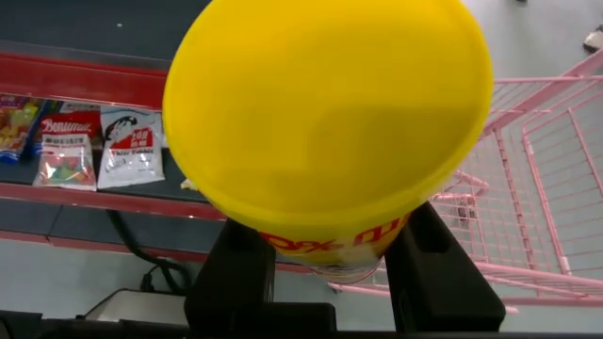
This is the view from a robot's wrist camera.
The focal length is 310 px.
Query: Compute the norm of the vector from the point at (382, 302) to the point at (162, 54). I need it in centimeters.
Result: 104.6 centimeters
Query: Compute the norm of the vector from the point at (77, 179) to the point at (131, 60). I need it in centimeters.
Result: 50.7 centimeters
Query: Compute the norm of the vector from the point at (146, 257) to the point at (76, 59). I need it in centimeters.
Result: 86.6 centimeters
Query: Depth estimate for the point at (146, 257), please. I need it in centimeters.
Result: 99.0 centimeters
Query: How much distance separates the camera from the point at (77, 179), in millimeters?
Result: 644 millimeters
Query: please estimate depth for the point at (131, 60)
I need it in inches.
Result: 10.5 inches
